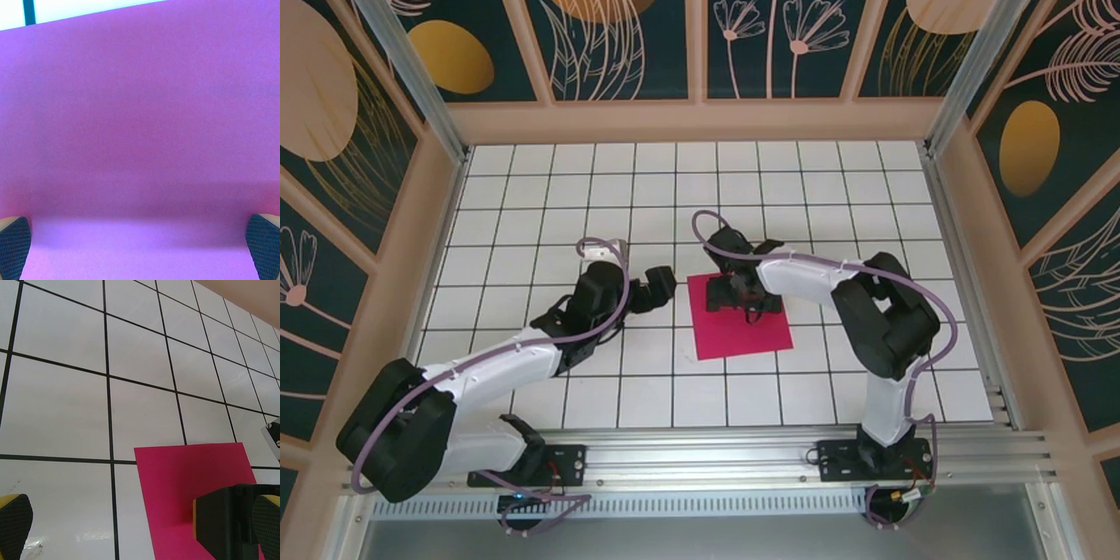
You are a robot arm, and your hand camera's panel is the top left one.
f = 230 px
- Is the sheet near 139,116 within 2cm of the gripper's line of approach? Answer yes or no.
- No.
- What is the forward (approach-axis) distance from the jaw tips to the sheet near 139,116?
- Approximately 1.4cm.
